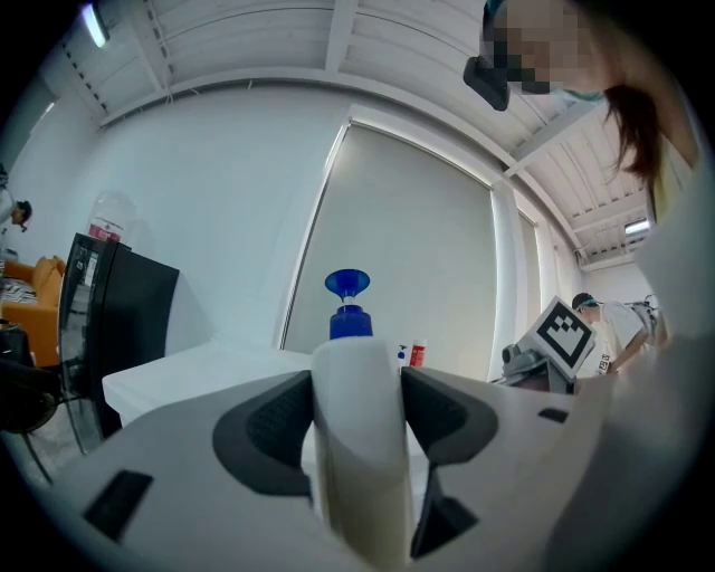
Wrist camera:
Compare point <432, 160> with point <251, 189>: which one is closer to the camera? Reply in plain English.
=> It's point <251, 189>.
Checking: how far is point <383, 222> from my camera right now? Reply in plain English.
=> Estimated at 996 millimeters.
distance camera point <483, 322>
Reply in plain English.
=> Approximately 1120 millimeters.
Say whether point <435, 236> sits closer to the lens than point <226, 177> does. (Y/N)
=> N
